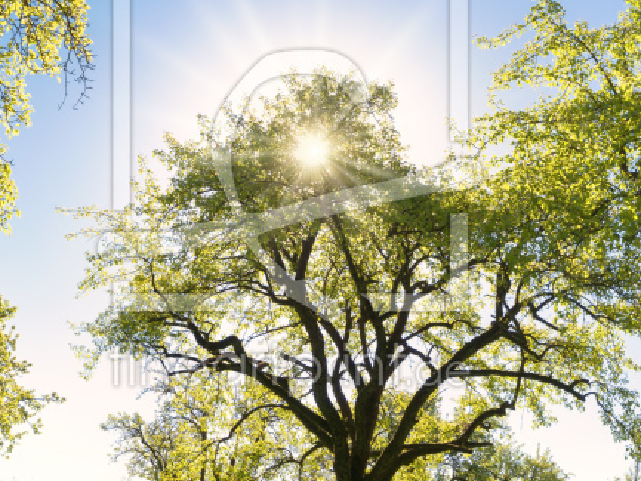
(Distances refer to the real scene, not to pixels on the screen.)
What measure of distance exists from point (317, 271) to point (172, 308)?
150 inches

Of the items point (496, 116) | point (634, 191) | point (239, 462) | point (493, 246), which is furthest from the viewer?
point (239, 462)

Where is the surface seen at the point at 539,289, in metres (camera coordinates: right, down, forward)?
(4.82, 1.03, 18.10)

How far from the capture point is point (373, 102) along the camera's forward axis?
19.0 m

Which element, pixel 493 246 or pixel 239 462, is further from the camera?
pixel 239 462

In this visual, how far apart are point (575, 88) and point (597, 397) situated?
23.6 ft

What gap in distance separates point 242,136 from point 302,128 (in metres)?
1.45

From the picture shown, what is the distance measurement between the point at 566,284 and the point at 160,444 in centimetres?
2881

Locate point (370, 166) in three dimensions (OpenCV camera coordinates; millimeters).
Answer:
(1124, -1731, 18322)

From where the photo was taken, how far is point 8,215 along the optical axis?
52.0 ft

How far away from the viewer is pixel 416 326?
68.2ft

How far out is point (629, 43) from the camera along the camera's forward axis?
18449 mm

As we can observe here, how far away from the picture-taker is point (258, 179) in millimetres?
18075

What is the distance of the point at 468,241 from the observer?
58.9ft

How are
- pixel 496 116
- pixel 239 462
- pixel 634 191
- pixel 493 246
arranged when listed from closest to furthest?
pixel 634 191, pixel 493 246, pixel 496 116, pixel 239 462

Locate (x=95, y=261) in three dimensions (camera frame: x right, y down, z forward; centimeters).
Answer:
(-576, 49, 2030)

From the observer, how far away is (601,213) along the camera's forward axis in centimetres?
1198

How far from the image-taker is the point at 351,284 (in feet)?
67.1

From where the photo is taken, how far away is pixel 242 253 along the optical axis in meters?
19.5

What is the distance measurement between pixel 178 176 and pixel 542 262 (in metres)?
9.01

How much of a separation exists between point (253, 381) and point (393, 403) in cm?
477

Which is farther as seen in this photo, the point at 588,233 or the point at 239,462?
the point at 239,462

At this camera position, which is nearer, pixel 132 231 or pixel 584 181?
pixel 584 181
